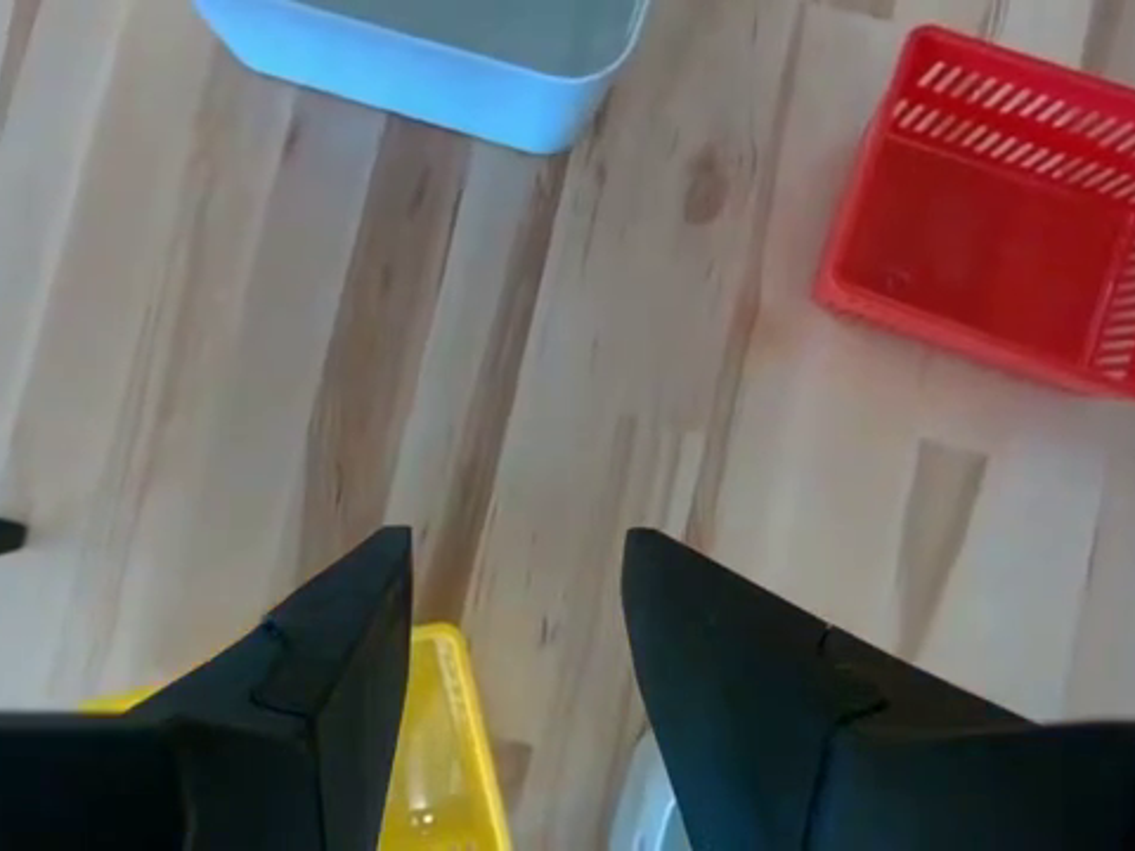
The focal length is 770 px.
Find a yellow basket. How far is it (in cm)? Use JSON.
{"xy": [443, 814], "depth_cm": 34.0}
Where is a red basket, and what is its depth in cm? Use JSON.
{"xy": [1020, 244], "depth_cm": 34.4}
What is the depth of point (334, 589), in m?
0.083
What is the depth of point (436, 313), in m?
0.353
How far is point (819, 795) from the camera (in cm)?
6.1
